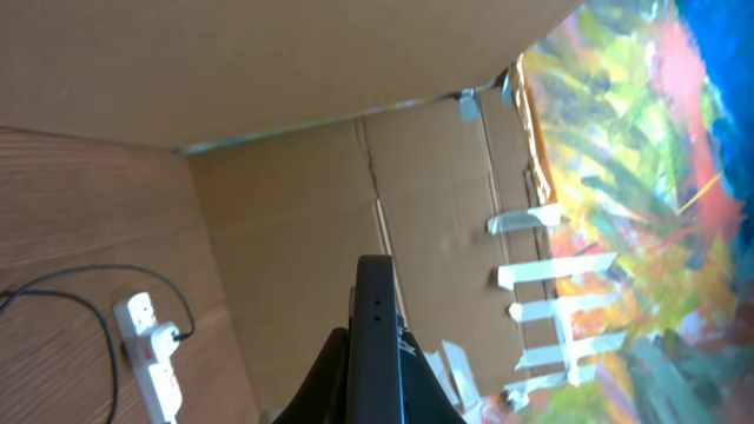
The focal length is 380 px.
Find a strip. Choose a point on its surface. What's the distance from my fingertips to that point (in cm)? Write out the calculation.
Where the fingertips would meet: at (374, 348), depth ~ 9.5 cm
Strip: at (561, 266), depth ~ 100.2 cm
Forward = object depth - fingertip depth = 100.2 - 9.5 = 90.7 cm
Right of the fingertips ~ 48.2 cm
Down from the fingertips ~ 10.8 cm
Straight-line distance = sqrt(forward**2 + right**2 + down**2) = sqrt(90.7**2 + 48.2**2 + 10.8**2) = 103.3 cm
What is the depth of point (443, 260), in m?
0.986
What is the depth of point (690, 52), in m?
0.976
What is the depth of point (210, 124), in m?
0.695
